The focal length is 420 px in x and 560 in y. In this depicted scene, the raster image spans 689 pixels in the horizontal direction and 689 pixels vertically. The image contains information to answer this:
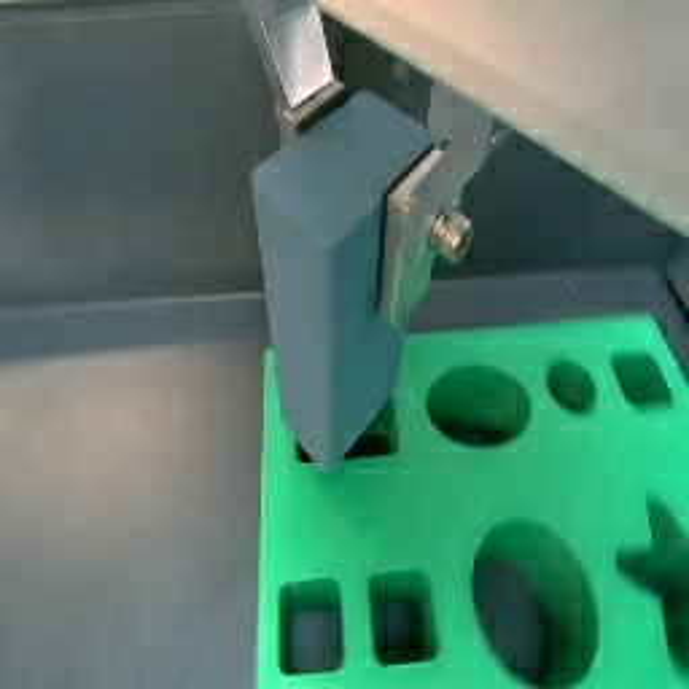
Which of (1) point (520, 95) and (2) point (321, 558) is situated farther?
(2) point (321, 558)

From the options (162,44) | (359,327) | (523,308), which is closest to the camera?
(359,327)

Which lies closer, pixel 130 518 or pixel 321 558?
pixel 321 558

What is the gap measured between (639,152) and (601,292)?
301 mm

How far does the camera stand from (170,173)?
27.1 cm

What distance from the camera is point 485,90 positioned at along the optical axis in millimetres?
74

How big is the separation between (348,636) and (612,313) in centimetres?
26.5

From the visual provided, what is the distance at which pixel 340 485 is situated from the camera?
20.2cm

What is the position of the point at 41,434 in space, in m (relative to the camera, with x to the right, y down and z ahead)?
(-0.191, 0.044, 0.269)

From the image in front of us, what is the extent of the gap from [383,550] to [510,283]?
0.205 metres

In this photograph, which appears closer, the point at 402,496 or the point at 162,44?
the point at 402,496

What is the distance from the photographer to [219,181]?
0.276 metres

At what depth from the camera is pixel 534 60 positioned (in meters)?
0.068

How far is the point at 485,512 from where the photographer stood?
194 mm

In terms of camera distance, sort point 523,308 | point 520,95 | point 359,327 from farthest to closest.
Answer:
point 523,308
point 359,327
point 520,95

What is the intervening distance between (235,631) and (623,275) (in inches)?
13.15

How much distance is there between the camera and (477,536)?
7.47 inches

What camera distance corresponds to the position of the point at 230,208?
0.286 meters

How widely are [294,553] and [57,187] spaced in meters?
0.236

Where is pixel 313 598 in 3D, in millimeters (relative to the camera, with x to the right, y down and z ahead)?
(-11, 91, 199)

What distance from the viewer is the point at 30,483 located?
0.254 meters

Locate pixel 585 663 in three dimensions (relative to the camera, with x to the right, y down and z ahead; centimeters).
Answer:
(10.3, 9.9, 17.2)

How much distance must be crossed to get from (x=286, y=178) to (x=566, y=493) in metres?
0.172
